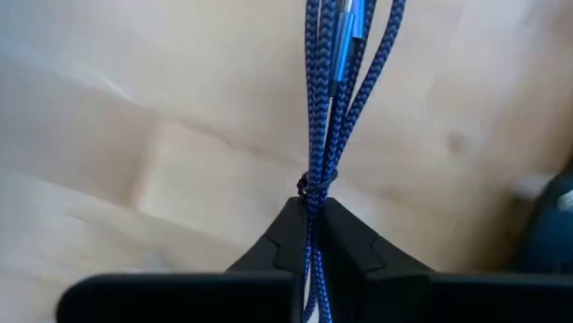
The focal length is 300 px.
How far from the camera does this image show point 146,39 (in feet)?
0.422

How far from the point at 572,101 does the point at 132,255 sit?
228mm

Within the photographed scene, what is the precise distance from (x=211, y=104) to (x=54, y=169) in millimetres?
77

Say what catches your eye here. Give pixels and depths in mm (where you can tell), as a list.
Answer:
- bundled dark-blue braided usb cable (334,95)
- pale wooden tabletop (128,104): 133 mm

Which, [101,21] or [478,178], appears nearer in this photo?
[101,21]

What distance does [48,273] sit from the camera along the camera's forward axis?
145 mm

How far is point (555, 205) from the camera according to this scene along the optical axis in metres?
0.131

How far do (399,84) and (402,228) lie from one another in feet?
0.235

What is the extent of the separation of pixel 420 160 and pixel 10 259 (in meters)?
0.203

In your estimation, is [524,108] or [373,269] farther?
[524,108]

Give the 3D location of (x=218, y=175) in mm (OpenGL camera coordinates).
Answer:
(-32, -6, -143)

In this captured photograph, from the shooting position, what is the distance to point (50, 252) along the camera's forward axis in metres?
0.143

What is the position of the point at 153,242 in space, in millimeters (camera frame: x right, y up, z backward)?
(-65, -39, -147)

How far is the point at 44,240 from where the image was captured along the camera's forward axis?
0.465 ft

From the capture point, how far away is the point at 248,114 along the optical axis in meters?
0.139

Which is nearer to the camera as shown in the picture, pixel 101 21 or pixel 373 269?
pixel 373 269

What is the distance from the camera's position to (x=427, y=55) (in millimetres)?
140

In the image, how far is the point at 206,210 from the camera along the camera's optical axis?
14.6 cm
